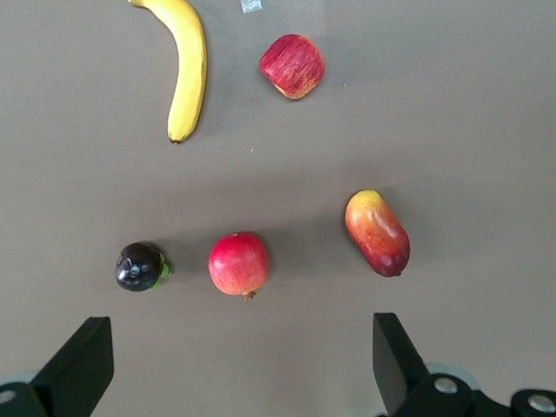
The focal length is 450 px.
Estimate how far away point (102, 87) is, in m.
0.571
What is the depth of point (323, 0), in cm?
55.5
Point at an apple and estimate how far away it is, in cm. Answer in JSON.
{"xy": [294, 65], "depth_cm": 51.0}
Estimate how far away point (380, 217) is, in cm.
55.5
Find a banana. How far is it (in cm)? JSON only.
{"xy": [174, 12], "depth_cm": 52.5}
